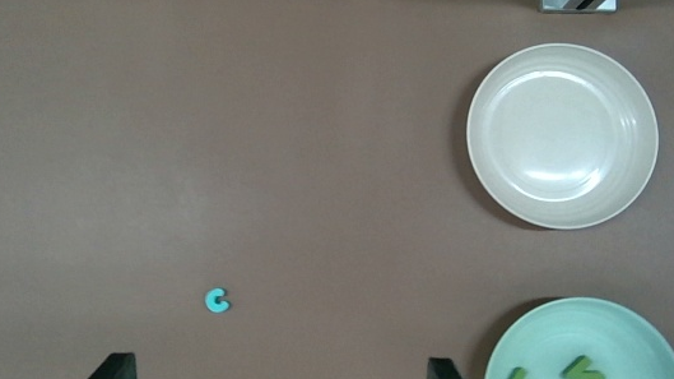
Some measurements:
<question>Ignore everything else; how wide is the plate at column 562, row 125? [m]</question>
<answer>0.200 m</answer>
